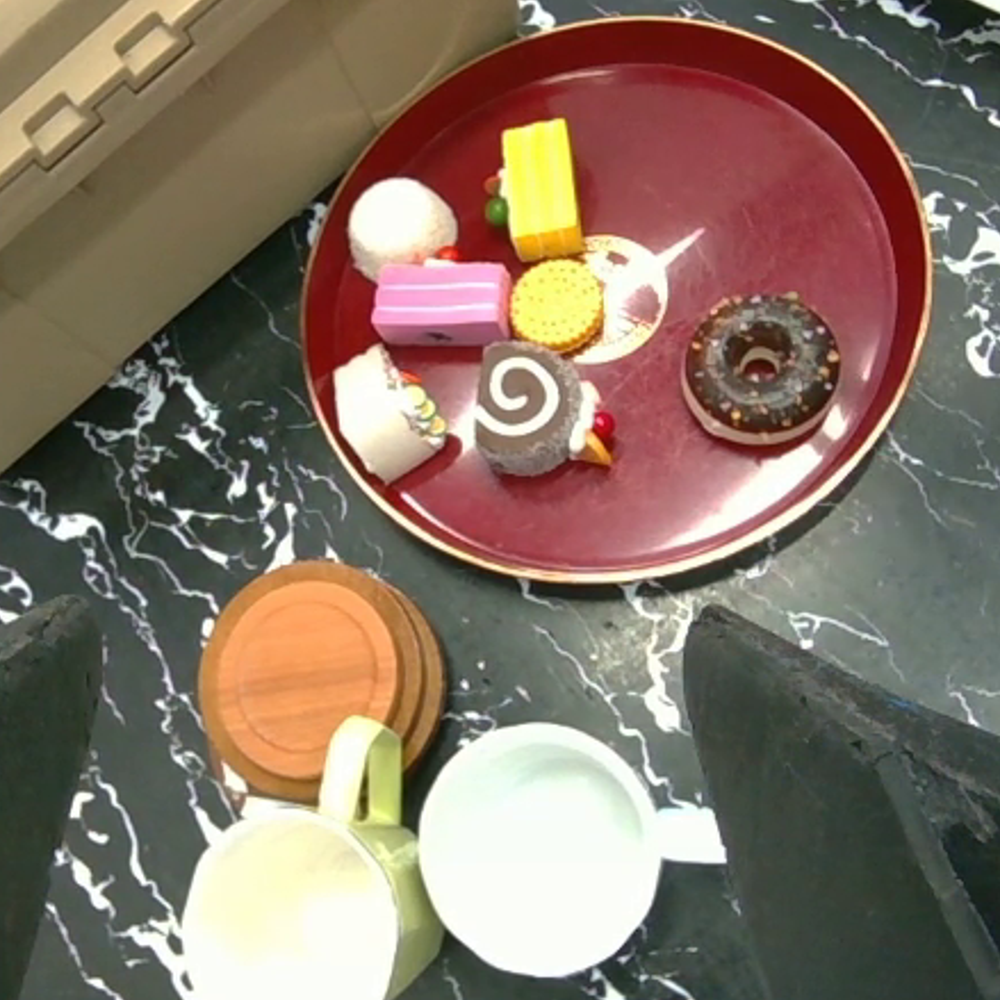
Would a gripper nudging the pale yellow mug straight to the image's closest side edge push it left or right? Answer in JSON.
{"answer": "left"}
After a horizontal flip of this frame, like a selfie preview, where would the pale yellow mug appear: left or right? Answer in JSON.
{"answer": "right"}
